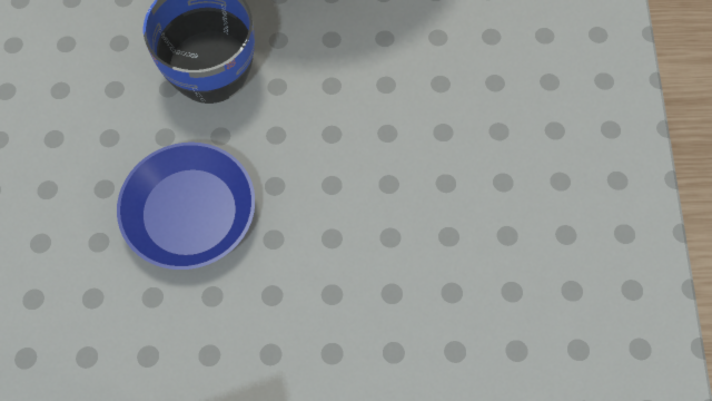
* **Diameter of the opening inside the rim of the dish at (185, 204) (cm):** 7
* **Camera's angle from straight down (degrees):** 23
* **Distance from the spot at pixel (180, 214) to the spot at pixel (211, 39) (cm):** 11
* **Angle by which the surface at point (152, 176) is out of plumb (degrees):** 45
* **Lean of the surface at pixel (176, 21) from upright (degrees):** 9
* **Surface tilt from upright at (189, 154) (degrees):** 44
